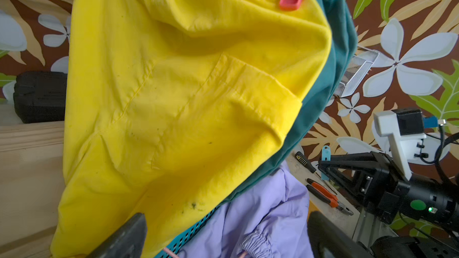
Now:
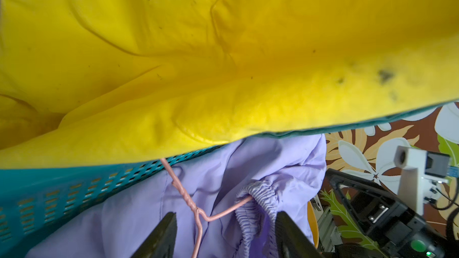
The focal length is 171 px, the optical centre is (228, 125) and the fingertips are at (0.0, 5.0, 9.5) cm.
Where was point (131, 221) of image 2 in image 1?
out of view
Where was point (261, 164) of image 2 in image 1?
[248, 218]
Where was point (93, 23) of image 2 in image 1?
[102, 190]
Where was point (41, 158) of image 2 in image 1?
out of view
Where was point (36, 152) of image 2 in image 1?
out of view
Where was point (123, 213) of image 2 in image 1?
out of view
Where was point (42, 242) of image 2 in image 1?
out of view
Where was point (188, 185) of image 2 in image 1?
out of view
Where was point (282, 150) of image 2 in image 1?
[261, 198]
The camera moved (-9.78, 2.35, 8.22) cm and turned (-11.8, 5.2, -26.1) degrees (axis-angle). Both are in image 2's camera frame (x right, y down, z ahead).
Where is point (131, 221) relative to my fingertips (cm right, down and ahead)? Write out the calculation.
Match in image 1: out of view, so can't triangulate
Depth ≈ 15.3 cm
Right of the camera ≈ -8.7 cm
Down from the camera ≈ 8.1 cm
Offset = (right, down, depth) - fingertips = (-8.7, 8.1, 15.3) - (0.0, 5.0, 9.5) = (-8.7, 3.1, 5.8) cm
If I closed now, would that point be between the fingertips? no
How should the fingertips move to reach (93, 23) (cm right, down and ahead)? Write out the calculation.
Match in image 1: (102, 190)
Lens distortion: small, but non-square pixels can throw off triangulation
Depth ≈ 13.2 cm
Right of the camera ≈ -10.5 cm
Down from the camera ≈ -7.4 cm
Offset = (right, down, depth) - fingertips = (-10.5, -7.4, 13.2) - (0.0, 5.0, 9.5) = (-10.5, -12.4, 3.7) cm
If I closed now, would that point be between the fingertips? no
